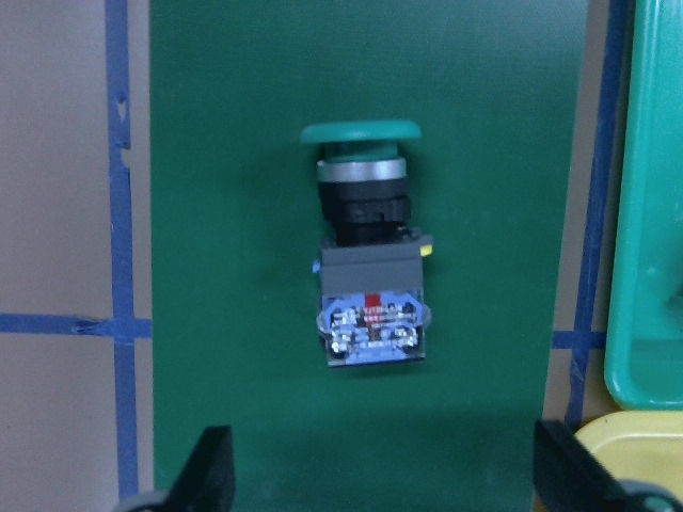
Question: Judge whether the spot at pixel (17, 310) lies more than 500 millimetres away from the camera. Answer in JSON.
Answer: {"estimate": false}

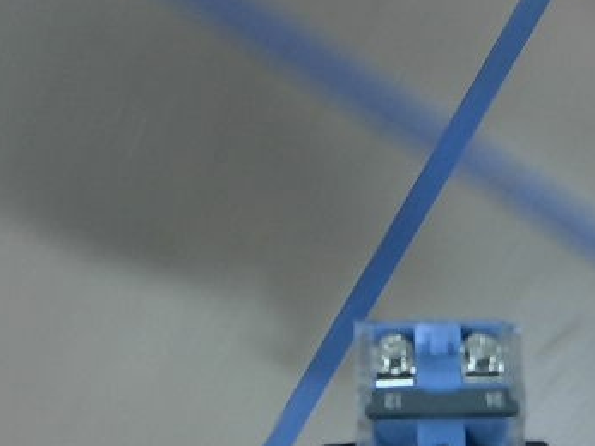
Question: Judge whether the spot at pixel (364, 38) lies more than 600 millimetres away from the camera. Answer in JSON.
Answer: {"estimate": false}

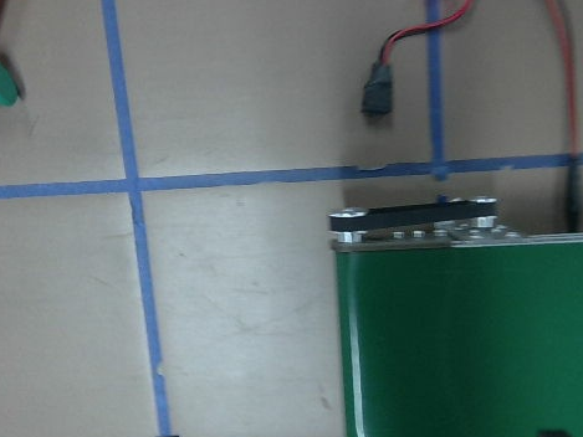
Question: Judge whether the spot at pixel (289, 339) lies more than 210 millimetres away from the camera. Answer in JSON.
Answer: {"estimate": true}

